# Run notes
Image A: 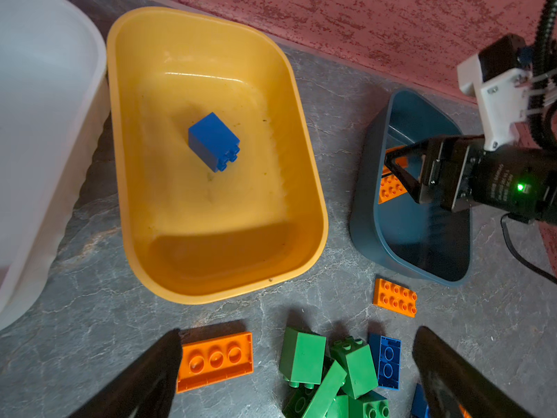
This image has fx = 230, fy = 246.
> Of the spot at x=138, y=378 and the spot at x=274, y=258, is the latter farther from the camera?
Yes.
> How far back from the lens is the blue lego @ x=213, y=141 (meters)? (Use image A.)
0.237
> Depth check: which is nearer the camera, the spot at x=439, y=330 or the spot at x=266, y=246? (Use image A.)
spot at x=266, y=246
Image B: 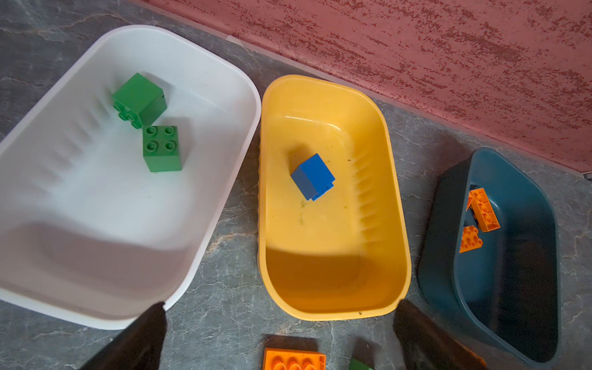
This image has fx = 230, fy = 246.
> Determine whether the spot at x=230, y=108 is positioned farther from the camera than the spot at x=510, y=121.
No.
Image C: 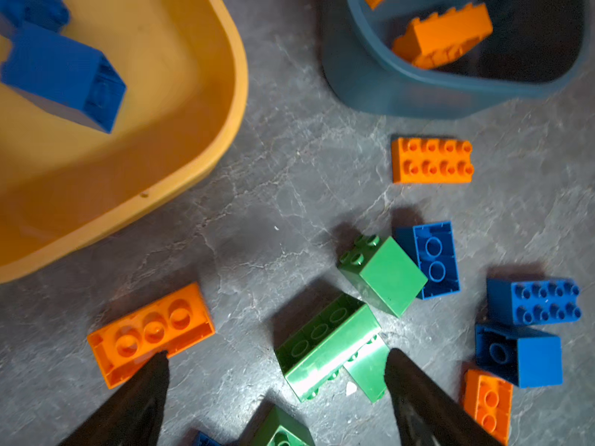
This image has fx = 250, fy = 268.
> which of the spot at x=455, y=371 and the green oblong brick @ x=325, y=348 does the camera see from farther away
spot at x=455, y=371
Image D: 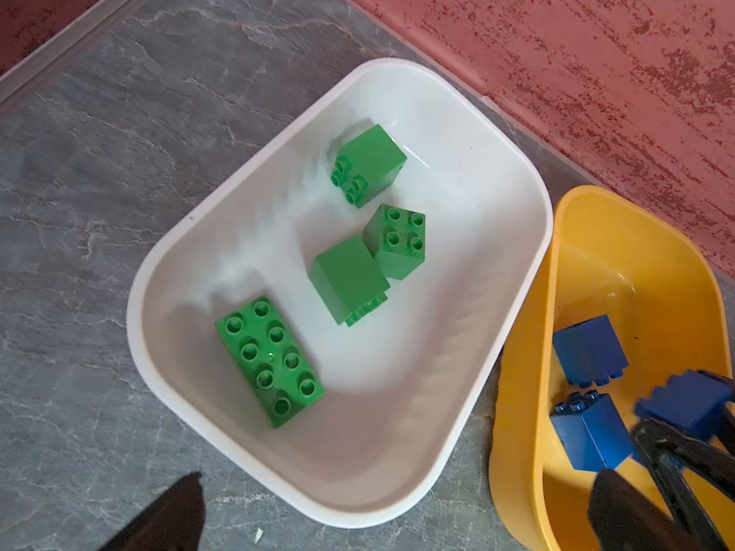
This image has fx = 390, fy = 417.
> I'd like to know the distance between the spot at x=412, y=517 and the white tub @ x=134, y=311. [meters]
0.189
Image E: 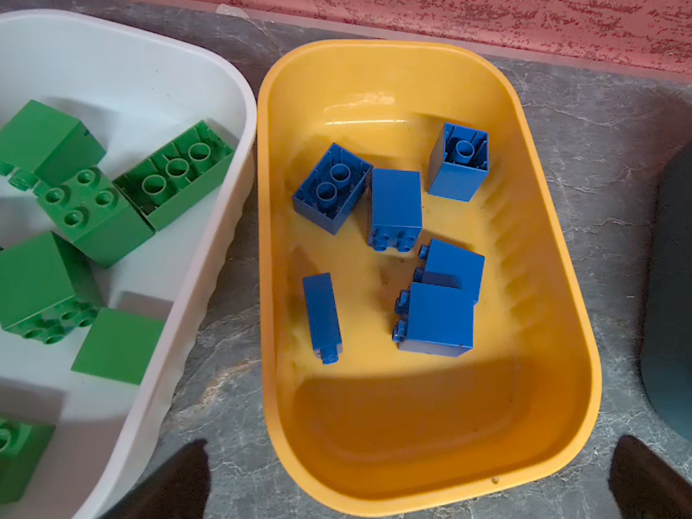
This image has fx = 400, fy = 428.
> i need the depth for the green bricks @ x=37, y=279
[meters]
0.232
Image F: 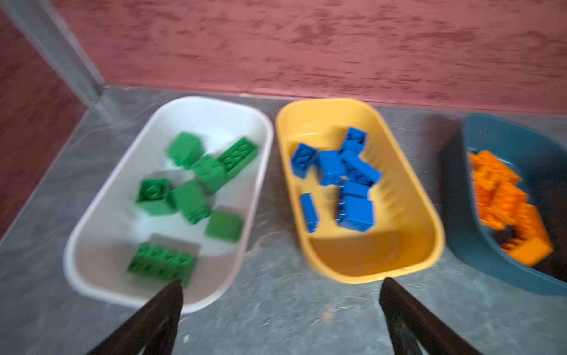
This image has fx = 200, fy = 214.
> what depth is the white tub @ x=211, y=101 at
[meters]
0.295
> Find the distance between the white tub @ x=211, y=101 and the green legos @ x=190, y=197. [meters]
0.135
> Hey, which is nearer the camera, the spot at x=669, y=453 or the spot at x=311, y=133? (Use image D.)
spot at x=669, y=453
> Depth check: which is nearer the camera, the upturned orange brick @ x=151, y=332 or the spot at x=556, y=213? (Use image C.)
upturned orange brick @ x=151, y=332
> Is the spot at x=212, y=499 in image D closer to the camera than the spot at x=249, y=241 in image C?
No.
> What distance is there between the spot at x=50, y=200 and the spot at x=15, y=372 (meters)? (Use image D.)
0.090
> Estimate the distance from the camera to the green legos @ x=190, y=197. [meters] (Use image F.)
0.251
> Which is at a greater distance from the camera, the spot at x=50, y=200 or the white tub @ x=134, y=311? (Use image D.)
spot at x=50, y=200
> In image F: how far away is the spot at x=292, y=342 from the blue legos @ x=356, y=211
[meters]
0.157
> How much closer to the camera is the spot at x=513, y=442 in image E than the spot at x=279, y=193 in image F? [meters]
0.087
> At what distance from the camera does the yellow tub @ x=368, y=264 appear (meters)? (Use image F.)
0.258
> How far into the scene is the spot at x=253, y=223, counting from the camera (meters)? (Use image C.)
0.174
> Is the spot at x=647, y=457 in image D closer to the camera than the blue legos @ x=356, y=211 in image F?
Yes.
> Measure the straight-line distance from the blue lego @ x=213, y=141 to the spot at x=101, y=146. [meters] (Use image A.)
0.104
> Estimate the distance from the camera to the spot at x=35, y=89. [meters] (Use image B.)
0.228
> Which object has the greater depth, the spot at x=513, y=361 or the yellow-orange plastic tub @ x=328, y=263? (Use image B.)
spot at x=513, y=361
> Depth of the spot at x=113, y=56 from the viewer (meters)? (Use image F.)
0.369
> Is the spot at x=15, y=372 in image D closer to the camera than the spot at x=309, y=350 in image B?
Yes.
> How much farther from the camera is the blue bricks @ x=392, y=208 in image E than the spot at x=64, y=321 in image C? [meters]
0.110
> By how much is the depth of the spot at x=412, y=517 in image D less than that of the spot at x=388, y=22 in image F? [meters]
0.086
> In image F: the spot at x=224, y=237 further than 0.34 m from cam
No.
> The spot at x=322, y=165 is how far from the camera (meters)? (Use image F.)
0.291
